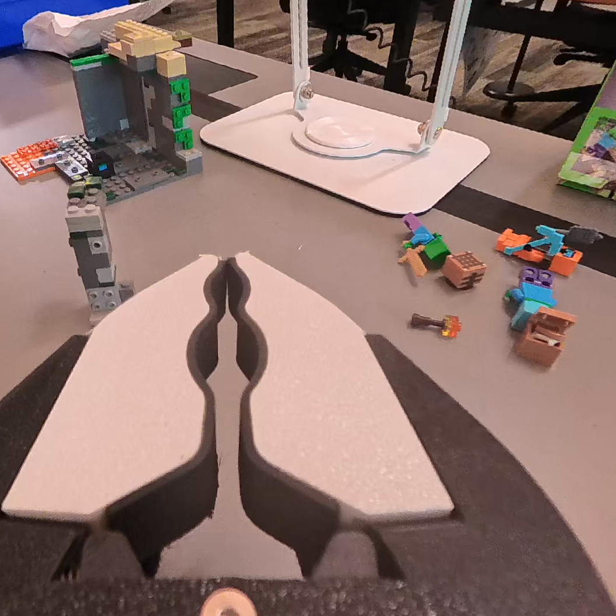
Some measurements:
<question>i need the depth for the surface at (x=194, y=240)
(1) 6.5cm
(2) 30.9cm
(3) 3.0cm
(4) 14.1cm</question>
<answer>(2)</answer>
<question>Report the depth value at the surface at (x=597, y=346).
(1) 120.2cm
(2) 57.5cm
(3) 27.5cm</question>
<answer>(3)</answer>
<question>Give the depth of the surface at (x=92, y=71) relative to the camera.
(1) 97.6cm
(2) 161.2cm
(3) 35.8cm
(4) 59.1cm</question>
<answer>(3)</answer>
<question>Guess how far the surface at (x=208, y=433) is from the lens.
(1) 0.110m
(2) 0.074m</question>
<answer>(2)</answer>
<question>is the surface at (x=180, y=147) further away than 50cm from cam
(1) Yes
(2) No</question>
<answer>(2)</answer>
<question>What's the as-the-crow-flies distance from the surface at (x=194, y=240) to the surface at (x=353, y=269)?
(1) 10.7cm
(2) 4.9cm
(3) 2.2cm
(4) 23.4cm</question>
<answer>(1)</answer>
